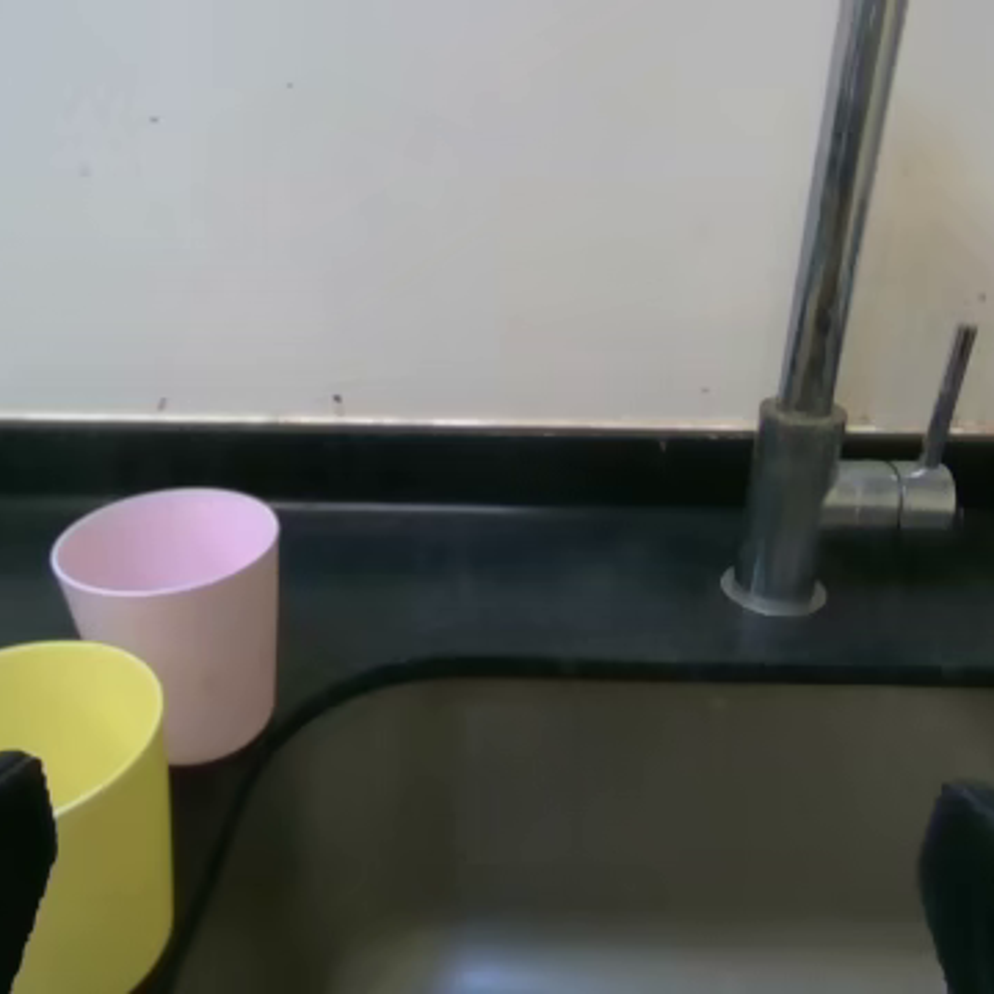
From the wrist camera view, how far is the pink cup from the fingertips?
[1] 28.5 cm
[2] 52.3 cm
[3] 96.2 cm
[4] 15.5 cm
1
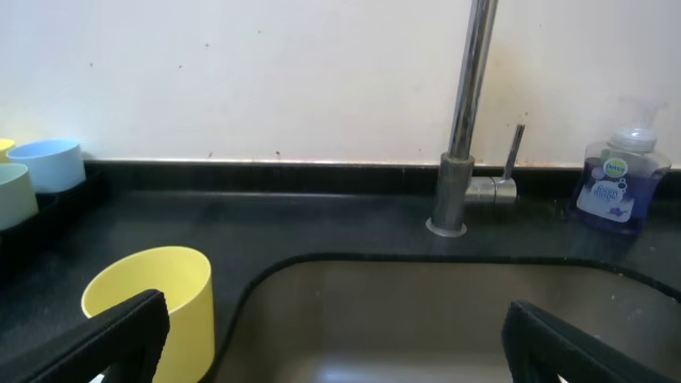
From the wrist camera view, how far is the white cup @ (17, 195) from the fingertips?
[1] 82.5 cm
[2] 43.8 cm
2
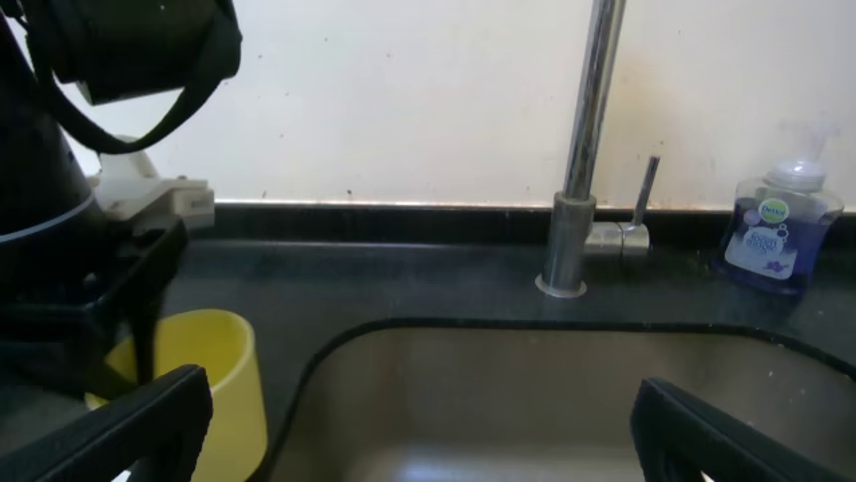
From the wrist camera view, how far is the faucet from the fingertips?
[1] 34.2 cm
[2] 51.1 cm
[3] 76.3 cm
1
